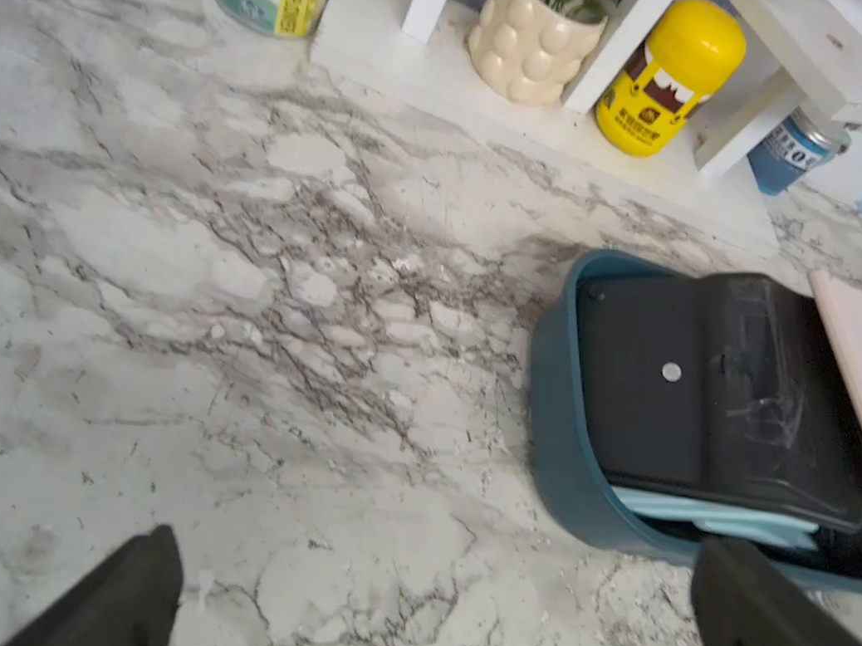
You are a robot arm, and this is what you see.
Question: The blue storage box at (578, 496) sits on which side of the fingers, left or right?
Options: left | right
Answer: right

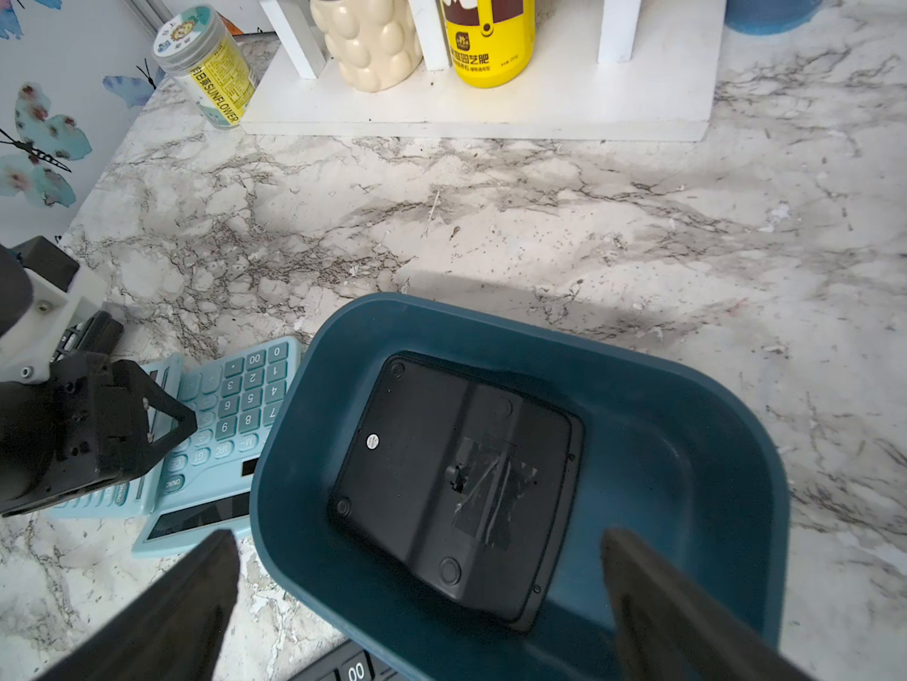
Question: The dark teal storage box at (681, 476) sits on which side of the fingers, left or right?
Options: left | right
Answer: right

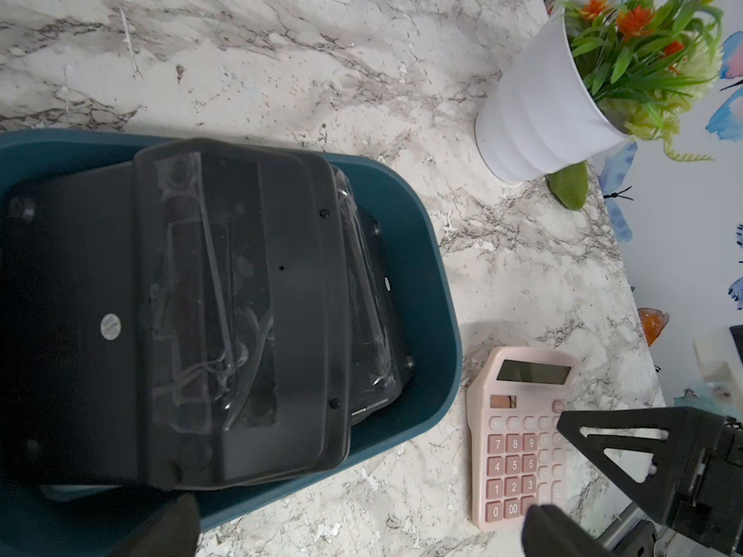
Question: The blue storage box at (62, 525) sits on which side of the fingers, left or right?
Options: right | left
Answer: left

